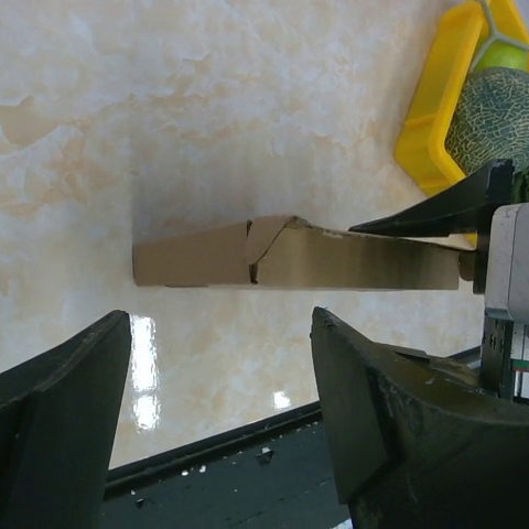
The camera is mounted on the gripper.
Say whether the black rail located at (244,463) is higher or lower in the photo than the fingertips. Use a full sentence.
The black rail located at (244,463) is lower in the photo.
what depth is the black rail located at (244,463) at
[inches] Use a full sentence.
Relative to the camera, the black rail located at (244,463) sits at a depth of 14.8 inches.
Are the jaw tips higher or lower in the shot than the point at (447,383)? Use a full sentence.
In the shot, the jaw tips appear higher than the point at (447,383).
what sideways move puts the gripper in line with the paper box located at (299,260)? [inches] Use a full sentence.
Taken left-right from the claw, the paper box located at (299,260) is located 1.4 inches right.
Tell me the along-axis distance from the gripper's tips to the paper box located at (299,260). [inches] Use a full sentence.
The paper box located at (299,260) lies ahead of the gripper tips, along the gripper axis, by 1.6 inches.
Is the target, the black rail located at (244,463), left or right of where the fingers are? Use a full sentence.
To reach the black rail located at (244,463), the hand has to go right.
